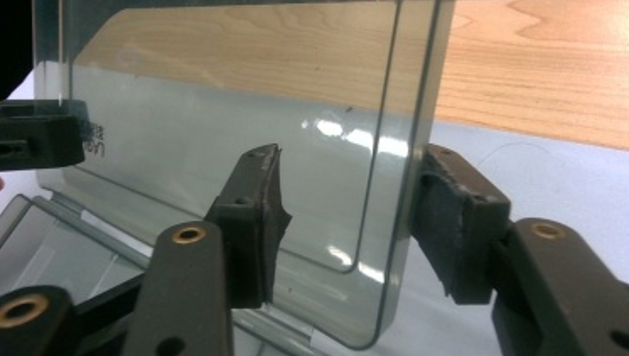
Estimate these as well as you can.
The point at column 518, row 120 appears at a camera distance of 16.7 cm.
The point at column 489, row 56 appears at a camera distance of 19.0 cm.
The point at column 78, row 285 appears at a camera distance of 17.1 cm.
The point at column 451, row 311 appears at a camera distance of 12.1 cm.
The point at column 466, row 258 appears at a camera distance of 7.7 cm.
The point at column 419, row 329 appears at a camera distance of 12.2 cm.
